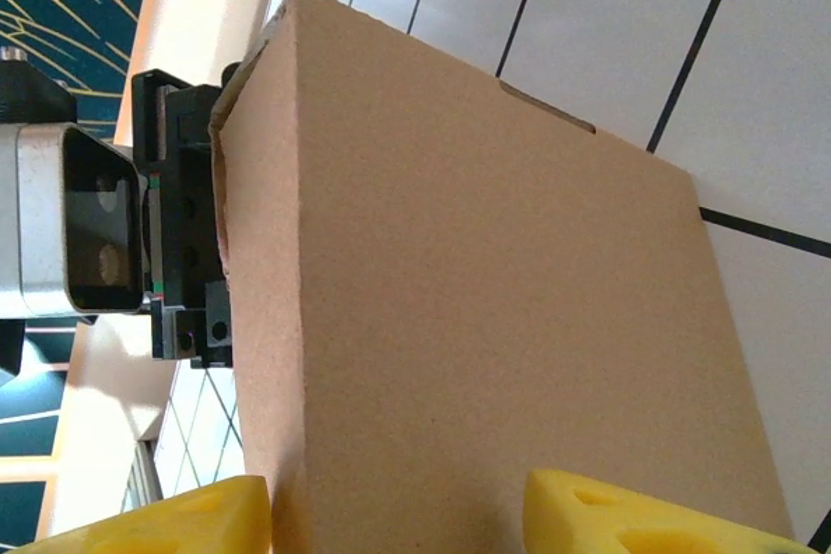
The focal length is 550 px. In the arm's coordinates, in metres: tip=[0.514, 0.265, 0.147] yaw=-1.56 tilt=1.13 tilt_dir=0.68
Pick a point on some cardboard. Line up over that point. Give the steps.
Cardboard: pixel (477, 298)
Spot straight below the gripper: (395, 500)
Offset right in the picture ≈ 0.002 m
Offset up in the picture ≈ 0.039 m
Picture right, in the arm's axes = (cos(yaw), sin(yaw)) = (cos(-1.56), sin(-1.56)) = (0.011, -1.000)
Picture up, in the arm's axes = (-sin(yaw), cos(yaw)) = (1.000, 0.011)
Move = offset right * picture right + offset up * picture up = 0.002 * (0.011, -1.000) + 0.039 * (1.000, 0.011) = (0.039, -0.002) m
Target = tip + move = (0.514, 0.265) + (0.039, -0.002) = (0.553, 0.263) m
Length of the move = sqrt(0.039^2 + (-0.002)^2) = 0.039 m
Already lined up (within 0.02 m)? 0.039 >= 0.02, so no
